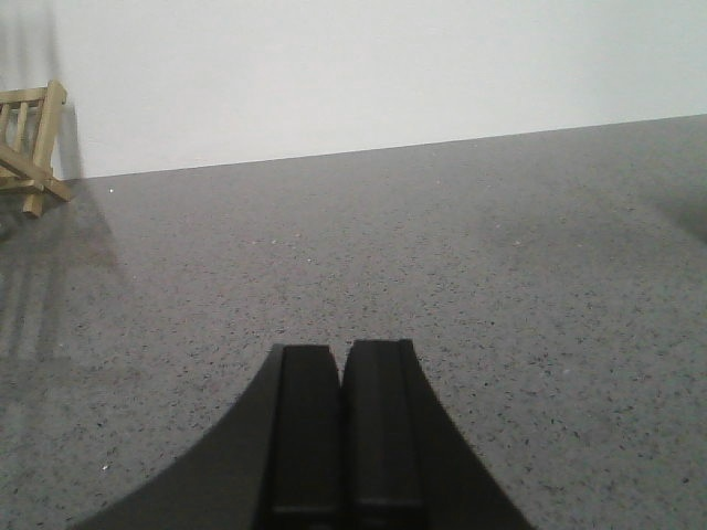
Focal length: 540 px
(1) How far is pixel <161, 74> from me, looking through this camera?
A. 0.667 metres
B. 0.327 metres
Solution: A
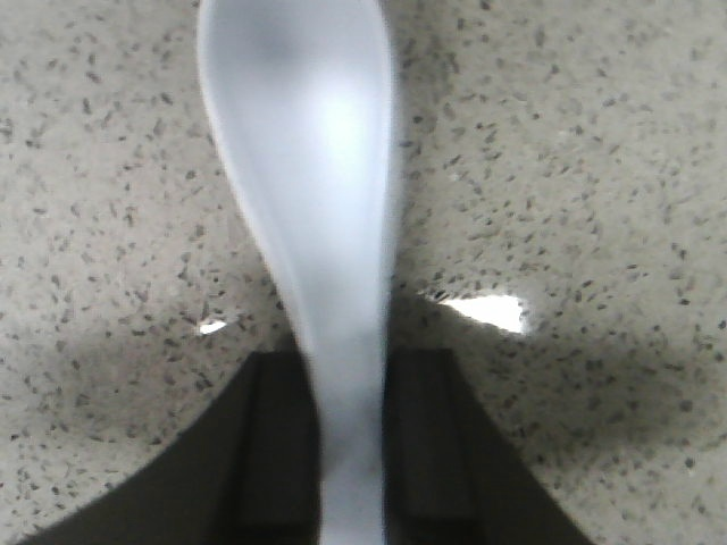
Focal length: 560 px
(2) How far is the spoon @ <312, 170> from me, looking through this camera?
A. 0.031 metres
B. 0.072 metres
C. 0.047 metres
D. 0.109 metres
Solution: D
